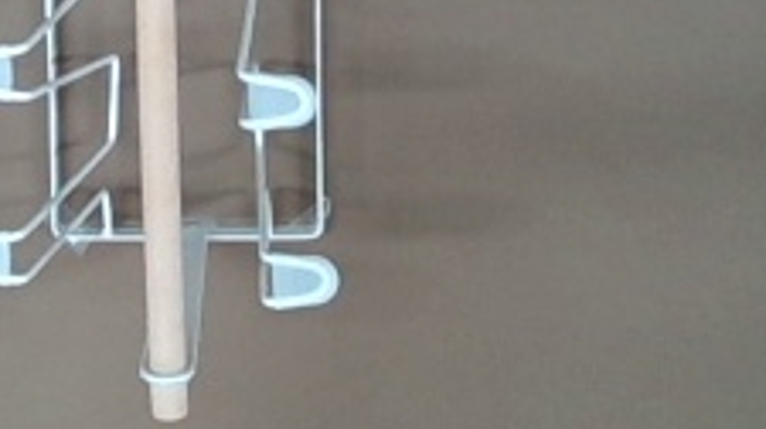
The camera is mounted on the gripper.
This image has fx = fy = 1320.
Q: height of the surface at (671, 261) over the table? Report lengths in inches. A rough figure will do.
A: 0 inches
